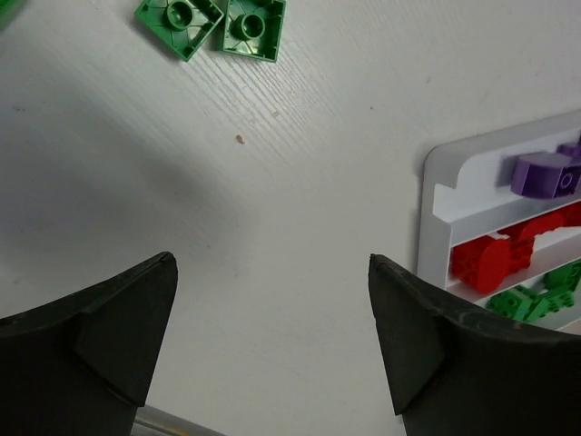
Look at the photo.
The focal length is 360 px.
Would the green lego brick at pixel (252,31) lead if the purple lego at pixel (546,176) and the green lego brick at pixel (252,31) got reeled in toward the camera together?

Yes.

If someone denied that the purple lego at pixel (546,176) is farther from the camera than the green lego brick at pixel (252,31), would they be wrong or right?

Wrong.

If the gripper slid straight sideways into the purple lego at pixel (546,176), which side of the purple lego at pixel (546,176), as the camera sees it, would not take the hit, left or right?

Right.

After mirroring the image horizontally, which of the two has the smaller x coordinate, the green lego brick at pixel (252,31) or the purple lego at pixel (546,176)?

The purple lego.

